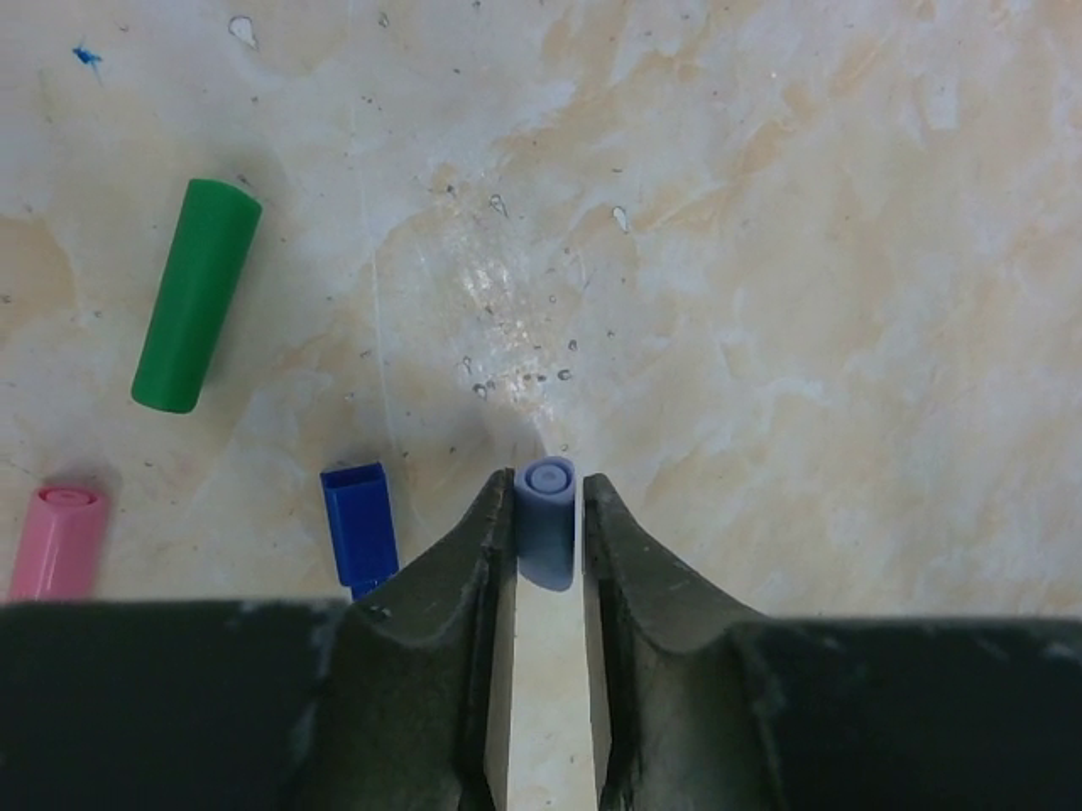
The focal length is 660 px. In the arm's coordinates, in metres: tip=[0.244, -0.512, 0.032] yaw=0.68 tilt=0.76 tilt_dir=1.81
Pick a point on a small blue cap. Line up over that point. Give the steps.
Small blue cap: pixel (355, 494)
Going straight down, the gripper lands at: (531, 473)
Gap right in the picture ~ -0.042 m
Gap up in the picture ~ 0.003 m
Picture right, in the arm's axes = (cos(yaw), sin(yaw)) = (cos(0.68), sin(0.68)) = (0.778, 0.629)
Picture up, in the arm's axes = (-sin(yaw), cos(yaw)) = (-0.629, 0.778)
Move = gap right * picture right + gap up * picture up = -0.042 * (0.778, 0.629) + 0.003 * (-0.629, 0.778) = (-0.035, -0.024) m
New position = tip + move = (0.244, -0.512) + (-0.035, -0.024) = (0.209, -0.536) m
Length of the move = sqrt((-0.035)**2 + (-0.024)**2) = 0.042 m
Lined up before moving (within 0.02 m)? 0.042 >= 0.02, so no
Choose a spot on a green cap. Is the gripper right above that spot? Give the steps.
Green cap: pixel (220, 215)
Going straight down, the gripper lands at: (531, 473)
Gap right in the picture ~ -0.062 m
Gap up in the picture ~ 0.060 m
Picture right, in the arm's axes = (cos(yaw), sin(yaw)) = (cos(0.68), sin(0.68)) = (0.778, 0.629)
Picture up, in the arm's axes = (-sin(yaw), cos(yaw)) = (-0.629, 0.778)
Move = gap right * picture right + gap up * picture up = -0.062 * (0.778, 0.629) + 0.060 * (-0.629, 0.778) = (-0.086, 0.008) m
New position = tip + move = (0.244, -0.512) + (-0.086, 0.008) = (0.158, -0.504) m
Length of the move = sqrt((-0.086)**2 + 0.008**2) = 0.086 m
Lined up (within 0.02 m)? 0.086 >= 0.02, so no
